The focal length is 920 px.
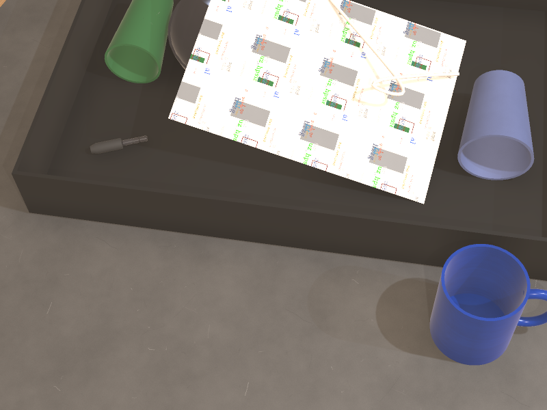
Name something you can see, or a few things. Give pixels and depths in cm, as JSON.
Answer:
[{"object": "cup", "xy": [143, 35], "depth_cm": 108.7}]

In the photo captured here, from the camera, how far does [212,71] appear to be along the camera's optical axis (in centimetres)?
102.3

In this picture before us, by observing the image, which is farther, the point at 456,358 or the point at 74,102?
the point at 74,102

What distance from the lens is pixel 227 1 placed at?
3.437 feet

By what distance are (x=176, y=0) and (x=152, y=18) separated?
4.44 inches

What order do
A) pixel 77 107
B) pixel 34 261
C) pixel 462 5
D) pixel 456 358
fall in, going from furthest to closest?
pixel 462 5 → pixel 77 107 → pixel 34 261 → pixel 456 358

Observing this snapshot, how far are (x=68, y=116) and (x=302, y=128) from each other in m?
0.29

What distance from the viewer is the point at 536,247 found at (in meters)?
0.92

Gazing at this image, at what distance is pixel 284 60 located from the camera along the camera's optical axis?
1039 mm

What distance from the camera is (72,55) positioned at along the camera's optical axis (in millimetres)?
1093

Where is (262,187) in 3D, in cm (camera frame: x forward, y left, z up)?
(103.8, 1.2, 2.0)

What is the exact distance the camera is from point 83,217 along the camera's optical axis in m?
1.02

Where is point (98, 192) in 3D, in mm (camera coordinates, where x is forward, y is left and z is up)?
(971, 185, 13)

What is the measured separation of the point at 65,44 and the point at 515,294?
0.58 meters

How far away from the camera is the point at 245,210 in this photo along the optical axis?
37.42 inches

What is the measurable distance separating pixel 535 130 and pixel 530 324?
0.27 meters

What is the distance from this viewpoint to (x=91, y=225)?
3.354ft

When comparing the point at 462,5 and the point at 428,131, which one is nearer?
the point at 428,131
